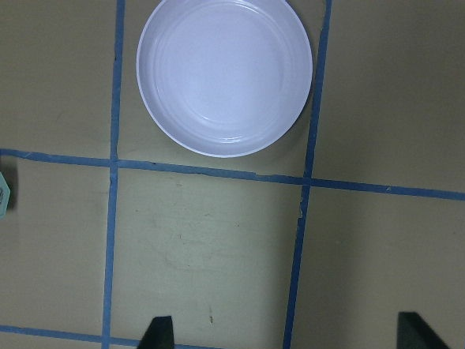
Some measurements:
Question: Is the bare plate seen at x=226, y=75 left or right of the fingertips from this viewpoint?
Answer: left

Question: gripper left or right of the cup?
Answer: right

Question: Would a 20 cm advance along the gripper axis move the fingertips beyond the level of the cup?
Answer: no

